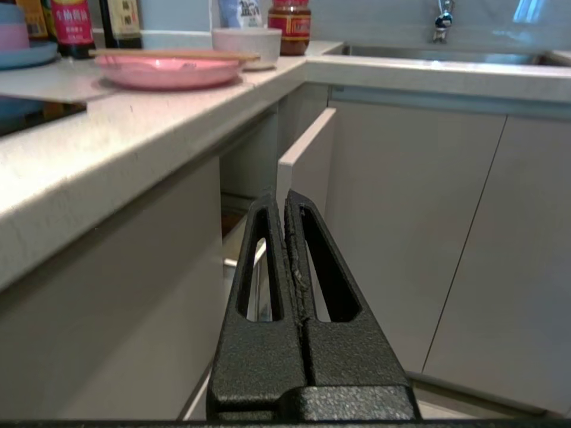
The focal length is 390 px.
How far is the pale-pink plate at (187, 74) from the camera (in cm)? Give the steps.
True size ≈ 16.6 cm
Opposite edges: (103, 72), (237, 76)
Size in pixels = √((237 - 103)² + (76 - 72)²) = 134 px
Distance = focal length × true size / size in pixels = 390 × 16.6 / 134 = 48.3 cm
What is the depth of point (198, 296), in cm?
54.3
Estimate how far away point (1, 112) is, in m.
0.36
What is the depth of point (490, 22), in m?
1.09
